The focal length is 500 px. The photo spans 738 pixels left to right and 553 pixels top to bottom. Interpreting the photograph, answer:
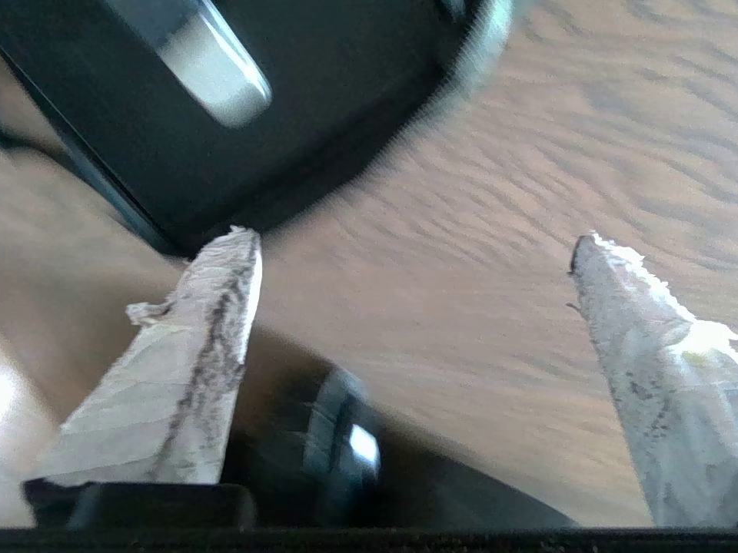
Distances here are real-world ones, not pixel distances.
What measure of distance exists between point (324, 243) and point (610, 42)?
237 millimetres

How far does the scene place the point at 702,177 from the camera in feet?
0.991

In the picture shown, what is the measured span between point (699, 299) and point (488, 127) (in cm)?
19.3

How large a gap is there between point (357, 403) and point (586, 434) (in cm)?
20.6

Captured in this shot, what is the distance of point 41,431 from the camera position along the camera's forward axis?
0.691m

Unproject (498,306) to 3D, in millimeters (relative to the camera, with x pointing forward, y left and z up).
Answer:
(388, -101, -24)

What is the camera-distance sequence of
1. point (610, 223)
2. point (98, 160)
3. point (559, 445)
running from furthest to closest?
1. point (559, 445)
2. point (610, 223)
3. point (98, 160)

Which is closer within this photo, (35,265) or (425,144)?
(425,144)

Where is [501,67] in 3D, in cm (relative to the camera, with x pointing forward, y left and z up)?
(30.1, -8.1, 12.8)

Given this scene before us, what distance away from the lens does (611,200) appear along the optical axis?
1.063 feet

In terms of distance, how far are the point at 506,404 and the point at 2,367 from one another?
595 mm

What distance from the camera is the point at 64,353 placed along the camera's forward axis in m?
0.572

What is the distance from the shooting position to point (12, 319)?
56.0cm

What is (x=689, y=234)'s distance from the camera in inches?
12.65

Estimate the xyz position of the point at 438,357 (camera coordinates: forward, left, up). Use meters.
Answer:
(0.431, -0.060, -0.070)

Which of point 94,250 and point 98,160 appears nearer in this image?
point 98,160

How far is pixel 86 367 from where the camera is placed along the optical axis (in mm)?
577

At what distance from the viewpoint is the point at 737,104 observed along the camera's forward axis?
27.8cm

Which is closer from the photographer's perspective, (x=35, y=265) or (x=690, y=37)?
(x=690, y=37)

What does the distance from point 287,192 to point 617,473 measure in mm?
419

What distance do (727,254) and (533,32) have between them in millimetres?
193

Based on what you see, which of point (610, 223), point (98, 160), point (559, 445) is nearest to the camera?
point (98, 160)

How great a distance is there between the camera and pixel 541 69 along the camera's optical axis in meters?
0.296
